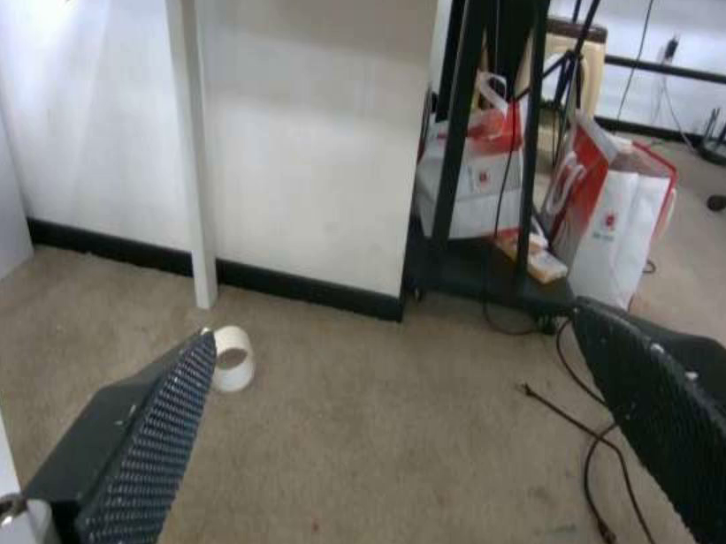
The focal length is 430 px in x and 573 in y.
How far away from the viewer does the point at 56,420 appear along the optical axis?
0.651 meters

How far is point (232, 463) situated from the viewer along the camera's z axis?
63.9 cm

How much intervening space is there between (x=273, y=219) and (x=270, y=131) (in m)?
0.139

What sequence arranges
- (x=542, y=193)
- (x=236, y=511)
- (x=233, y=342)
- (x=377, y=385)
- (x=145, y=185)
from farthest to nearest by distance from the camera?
(x=542, y=193)
(x=145, y=185)
(x=377, y=385)
(x=233, y=342)
(x=236, y=511)

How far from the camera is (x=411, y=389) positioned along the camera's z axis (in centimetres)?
80.1

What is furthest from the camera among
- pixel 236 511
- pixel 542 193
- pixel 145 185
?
pixel 542 193

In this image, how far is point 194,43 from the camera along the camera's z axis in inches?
29.15

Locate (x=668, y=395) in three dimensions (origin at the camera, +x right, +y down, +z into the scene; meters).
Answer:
(0.062, 0.019, 0.087)

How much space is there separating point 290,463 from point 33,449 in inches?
14.73

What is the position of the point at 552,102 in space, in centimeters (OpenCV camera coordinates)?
(72.5, -48.5, 167.5)

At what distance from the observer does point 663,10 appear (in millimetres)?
2390

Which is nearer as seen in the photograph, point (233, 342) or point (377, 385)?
point (233, 342)

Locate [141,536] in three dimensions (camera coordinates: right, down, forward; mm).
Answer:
(-45, 41, 86)

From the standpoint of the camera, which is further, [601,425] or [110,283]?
[110,283]

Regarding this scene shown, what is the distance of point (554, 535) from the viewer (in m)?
0.623

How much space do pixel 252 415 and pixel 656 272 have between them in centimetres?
127.3

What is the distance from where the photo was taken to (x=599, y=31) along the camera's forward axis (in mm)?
1680

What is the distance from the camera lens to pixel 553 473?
707 millimetres

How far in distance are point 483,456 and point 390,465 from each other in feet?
0.531

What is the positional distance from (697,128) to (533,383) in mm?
2494

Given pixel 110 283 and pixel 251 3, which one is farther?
pixel 110 283

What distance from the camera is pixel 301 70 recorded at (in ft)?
2.585

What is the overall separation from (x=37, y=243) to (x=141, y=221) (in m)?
0.267
